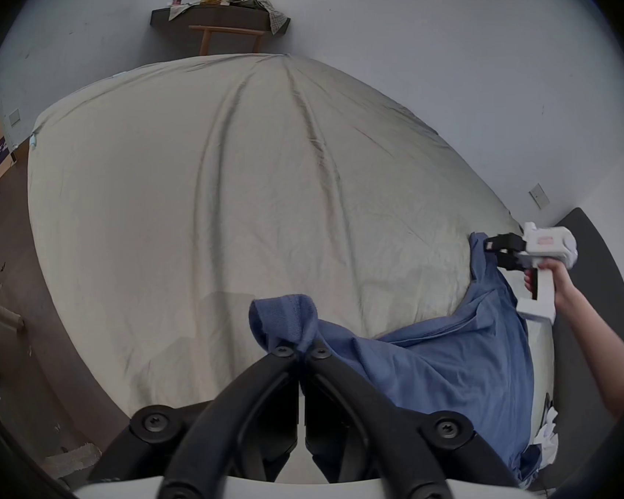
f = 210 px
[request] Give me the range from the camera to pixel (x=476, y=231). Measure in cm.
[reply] 47.2
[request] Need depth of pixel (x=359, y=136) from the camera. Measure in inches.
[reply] 17.8
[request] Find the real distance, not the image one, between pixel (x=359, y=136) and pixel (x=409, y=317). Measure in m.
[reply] 0.419
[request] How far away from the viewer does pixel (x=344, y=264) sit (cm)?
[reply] 23.8
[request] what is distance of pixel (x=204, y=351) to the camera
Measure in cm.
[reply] 14.2
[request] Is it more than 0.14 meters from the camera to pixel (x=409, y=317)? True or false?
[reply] true
